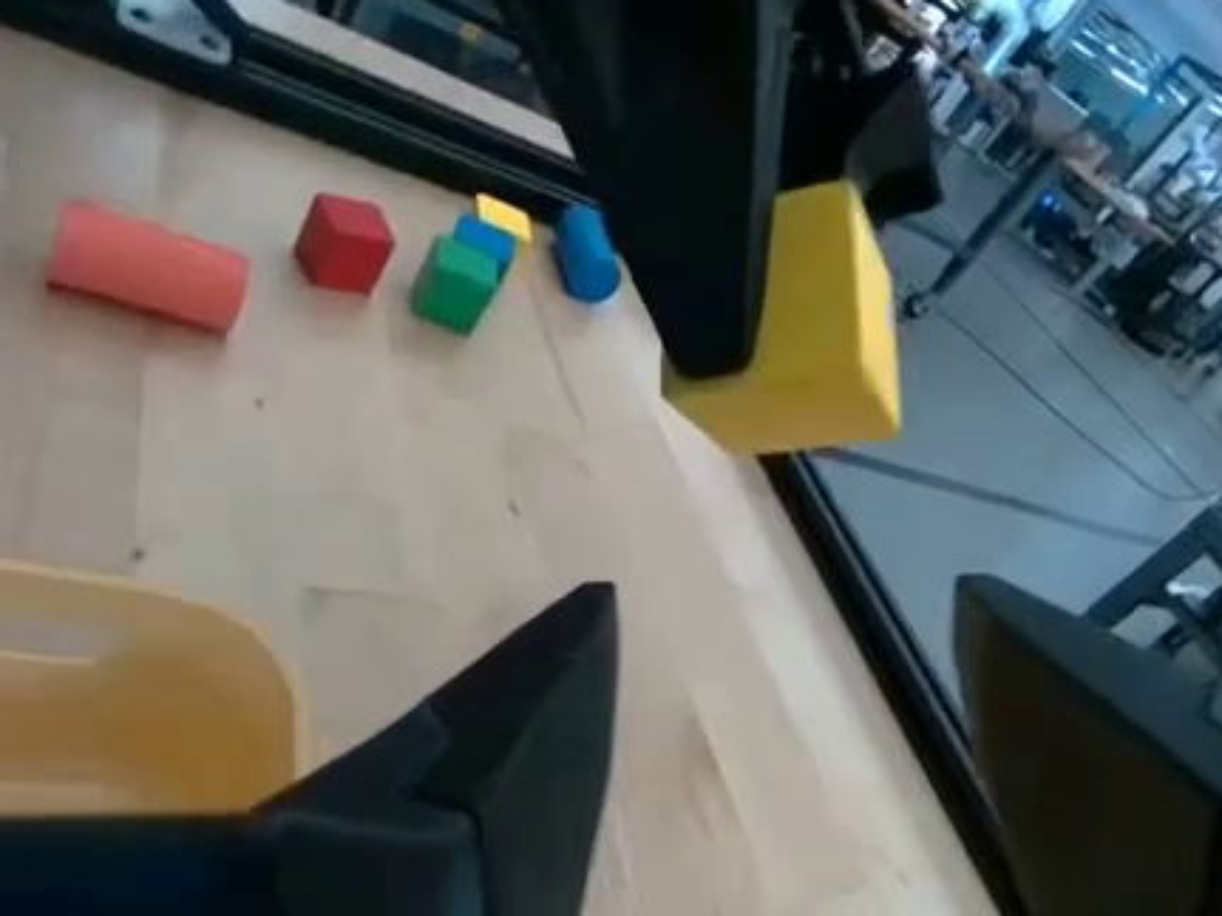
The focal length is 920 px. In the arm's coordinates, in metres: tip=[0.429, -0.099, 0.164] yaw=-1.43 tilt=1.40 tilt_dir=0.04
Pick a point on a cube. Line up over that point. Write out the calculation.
Cube: pixel (809, 324)
Spot straight below the gripper: below the image
Gap right in the image ≈ -0.005 m
Gap up in the image ≈ 0.038 m
Image right, in the arm's axes = (cos(yaw), sin(yaw)) = (cos(-1.43), sin(-1.43)) = (0.140, -0.990)
Image up, in the arm's axes = (-sin(yaw), cos(yaw)) = (0.990, 0.140)
Move = gap right × image right + gap up × image up = -0.005 × (0.140, -0.990) + 0.038 × (0.990, 0.140) = (0.037, 0.010) m
Goal = tip + move = (0.429, -0.099) + (0.037, 0.010) = (0.466, -0.089) m
Distance to move = √(0.037² + 0.010²) = 0.038 m
Lined up to begin with (within 0.02 m)? 0.038 ≥ 0.02, so no
